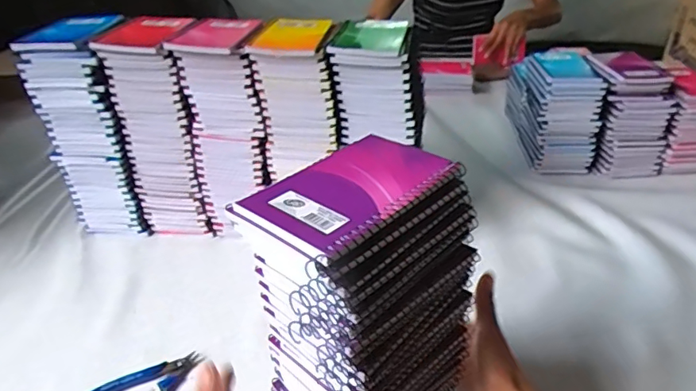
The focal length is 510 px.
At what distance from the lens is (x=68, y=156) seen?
2.245 ft

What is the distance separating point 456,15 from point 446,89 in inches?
18.40

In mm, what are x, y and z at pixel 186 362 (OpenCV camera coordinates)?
(-175, 181, 552)

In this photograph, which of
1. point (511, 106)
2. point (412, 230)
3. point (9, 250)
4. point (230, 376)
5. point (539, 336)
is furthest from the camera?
point (511, 106)

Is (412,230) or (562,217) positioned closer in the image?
(412,230)

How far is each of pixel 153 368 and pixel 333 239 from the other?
36.7 cm

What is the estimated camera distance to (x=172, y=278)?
674mm

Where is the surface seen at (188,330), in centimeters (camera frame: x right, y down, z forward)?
(-18.7, 15.8, 59.9)

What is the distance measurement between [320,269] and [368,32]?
452mm

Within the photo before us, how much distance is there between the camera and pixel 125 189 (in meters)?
0.72

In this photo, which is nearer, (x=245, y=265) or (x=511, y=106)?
(x=245, y=265)

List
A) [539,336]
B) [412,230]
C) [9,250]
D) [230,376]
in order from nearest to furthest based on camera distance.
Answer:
[412,230] < [230,376] < [539,336] < [9,250]

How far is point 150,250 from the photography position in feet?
2.38

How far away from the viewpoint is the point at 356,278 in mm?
286

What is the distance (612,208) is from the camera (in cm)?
79.4

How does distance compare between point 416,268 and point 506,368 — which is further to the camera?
point 506,368

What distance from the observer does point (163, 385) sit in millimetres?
527

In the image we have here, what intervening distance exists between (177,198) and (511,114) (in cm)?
65.2

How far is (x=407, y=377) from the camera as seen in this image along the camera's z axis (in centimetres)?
37.0

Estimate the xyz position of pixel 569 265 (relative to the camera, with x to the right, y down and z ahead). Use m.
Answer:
(0.299, 0.094, 0.689)

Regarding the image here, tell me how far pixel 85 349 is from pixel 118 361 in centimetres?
5.3

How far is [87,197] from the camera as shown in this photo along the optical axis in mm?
729

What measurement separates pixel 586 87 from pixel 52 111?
770mm
